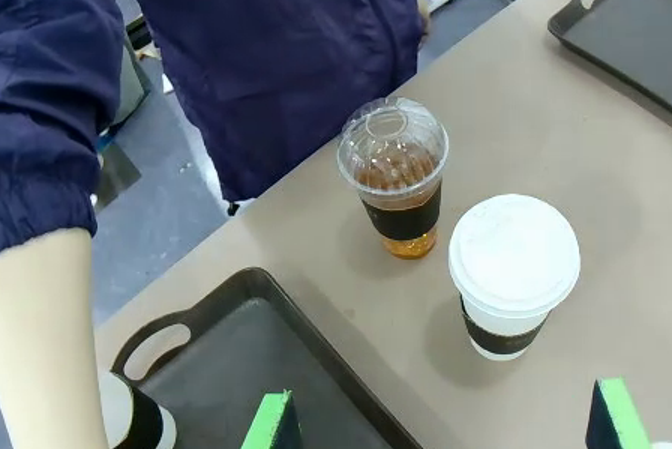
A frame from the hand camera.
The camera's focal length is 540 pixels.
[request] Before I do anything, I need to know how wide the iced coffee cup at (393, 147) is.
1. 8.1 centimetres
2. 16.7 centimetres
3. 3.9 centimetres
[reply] 1
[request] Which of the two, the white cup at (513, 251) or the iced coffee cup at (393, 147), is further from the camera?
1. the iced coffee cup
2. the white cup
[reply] 1
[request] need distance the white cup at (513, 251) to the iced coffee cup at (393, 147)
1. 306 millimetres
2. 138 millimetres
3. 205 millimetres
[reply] 2
